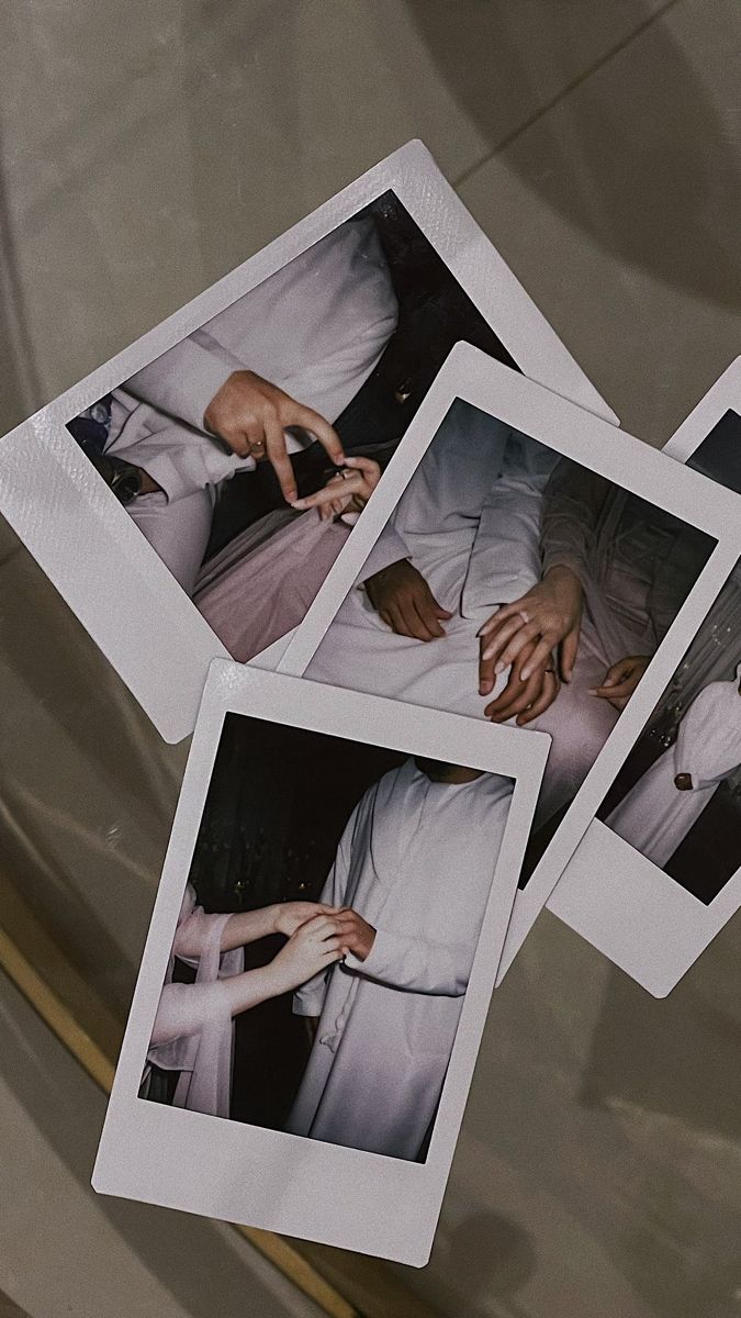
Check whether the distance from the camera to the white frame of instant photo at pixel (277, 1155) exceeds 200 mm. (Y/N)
Y
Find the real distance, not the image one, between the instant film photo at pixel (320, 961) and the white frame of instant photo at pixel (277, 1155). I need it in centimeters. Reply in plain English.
Measured point to point, the instant film photo at pixel (320, 961) and the white frame of instant photo at pixel (277, 1155) are 3.2 cm apart.
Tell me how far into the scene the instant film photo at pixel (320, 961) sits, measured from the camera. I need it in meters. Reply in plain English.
The instant film photo at pixel (320, 961) is at a depth of 0.308 m.
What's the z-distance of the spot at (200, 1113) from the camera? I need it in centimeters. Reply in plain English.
From the lens, the spot at (200, 1113) is about 30.9 cm away.
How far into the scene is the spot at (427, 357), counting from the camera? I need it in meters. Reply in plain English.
The range from the camera to the spot at (427, 357) is 0.317 m.
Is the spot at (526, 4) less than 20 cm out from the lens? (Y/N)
N
